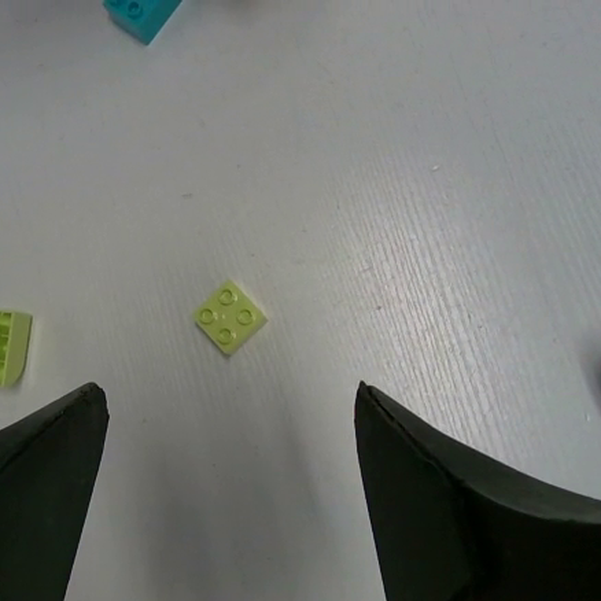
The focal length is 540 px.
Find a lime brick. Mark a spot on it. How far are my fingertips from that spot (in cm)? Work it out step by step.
Where the fingertips would meet: at (230, 397), depth ≈ 14.9 cm
Lime brick: at (231, 319), depth ≈ 31.3 cm
Ahead = object depth − fingertip depth = 31.3 − 14.9 = 16.4 cm
Right of the fingertips ≈ -0.6 cm
Down from the fingertips ≈ -2.7 cm
Total distance = √(ahead² + right² + down²) = √(16.4² + (-0.6)² + (-2.7)²) = 16.6 cm
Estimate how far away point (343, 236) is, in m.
0.33
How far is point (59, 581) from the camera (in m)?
0.12
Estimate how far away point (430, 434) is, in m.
0.11
